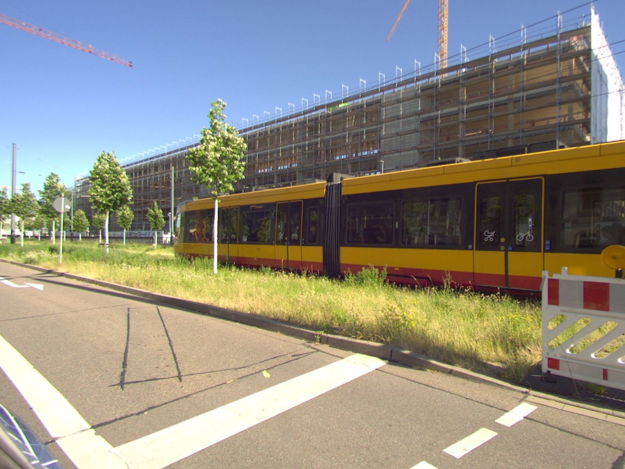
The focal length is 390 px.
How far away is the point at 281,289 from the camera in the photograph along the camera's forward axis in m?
9.36

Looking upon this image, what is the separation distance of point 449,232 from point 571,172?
2843 millimetres

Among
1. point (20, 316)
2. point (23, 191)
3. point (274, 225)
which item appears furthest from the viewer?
point (23, 191)

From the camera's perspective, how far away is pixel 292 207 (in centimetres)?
1413

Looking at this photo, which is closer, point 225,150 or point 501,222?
point 501,222

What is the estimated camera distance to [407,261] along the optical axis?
10.5m

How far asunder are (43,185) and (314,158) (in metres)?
43.3

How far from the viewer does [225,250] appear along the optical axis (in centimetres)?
1746

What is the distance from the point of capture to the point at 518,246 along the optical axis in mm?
8350

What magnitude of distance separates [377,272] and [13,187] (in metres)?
40.9

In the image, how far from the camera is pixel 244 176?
43.9 ft

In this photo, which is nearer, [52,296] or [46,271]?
[52,296]

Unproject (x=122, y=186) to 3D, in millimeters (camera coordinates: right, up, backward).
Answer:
(-9440, 2343, -20146)

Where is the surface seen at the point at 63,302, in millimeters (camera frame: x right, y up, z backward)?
(-5113, -1360, -8374)

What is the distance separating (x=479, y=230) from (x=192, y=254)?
1464 centimetres

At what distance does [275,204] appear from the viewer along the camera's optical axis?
14925 mm

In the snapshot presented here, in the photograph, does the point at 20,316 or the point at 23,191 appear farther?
the point at 23,191

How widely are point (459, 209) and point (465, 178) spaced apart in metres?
0.84

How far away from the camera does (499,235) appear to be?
28.7 ft

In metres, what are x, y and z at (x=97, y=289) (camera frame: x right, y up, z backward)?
(-5.47, -1.36, -10.32)

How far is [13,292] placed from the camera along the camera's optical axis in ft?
32.6

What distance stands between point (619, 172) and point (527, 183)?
1.63 m

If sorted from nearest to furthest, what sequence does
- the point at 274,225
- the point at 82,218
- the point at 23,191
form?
the point at 274,225 < the point at 23,191 < the point at 82,218
